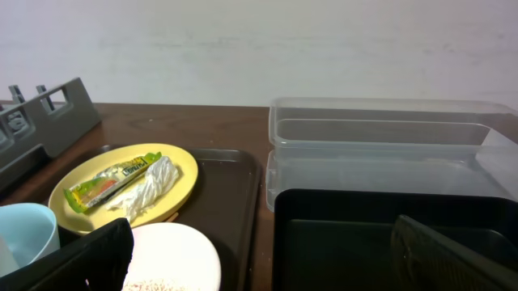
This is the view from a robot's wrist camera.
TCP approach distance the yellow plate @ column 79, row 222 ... 168 mm
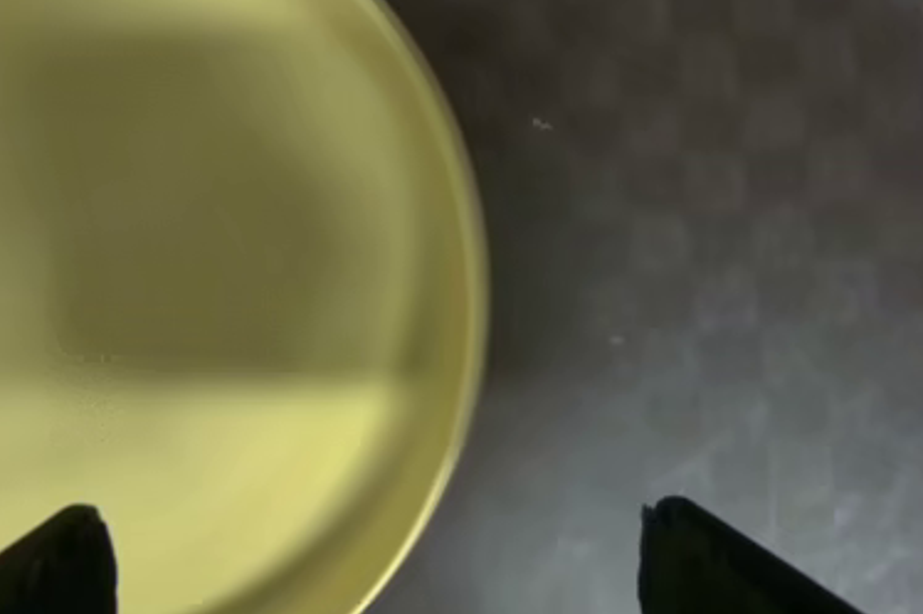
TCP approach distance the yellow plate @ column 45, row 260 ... 97 mm
